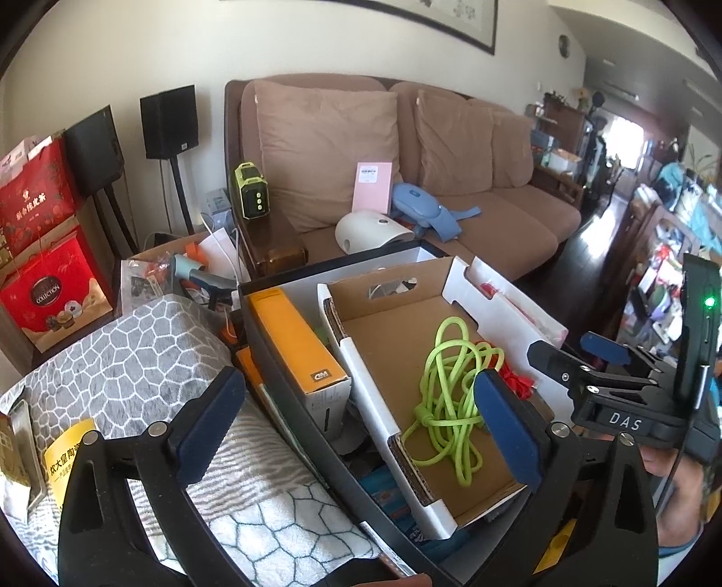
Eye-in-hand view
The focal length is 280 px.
At which pixel can you see the grey patterned cloth, and how far away, in cm? Answer "none" if you can't see it.
135,361, 25.4 cm
Give a pixel on an orange carton, and its distance along the optical axis in cm. Answer "none" if you can't see it.
298,343, 23.2 cm
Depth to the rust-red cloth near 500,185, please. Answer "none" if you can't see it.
none
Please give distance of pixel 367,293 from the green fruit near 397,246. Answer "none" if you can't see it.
none
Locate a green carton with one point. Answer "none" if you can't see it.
none
ok so pixel 303,322 and pixel 367,342, which one is further away from the camera in this shot
Pixel 367,342.
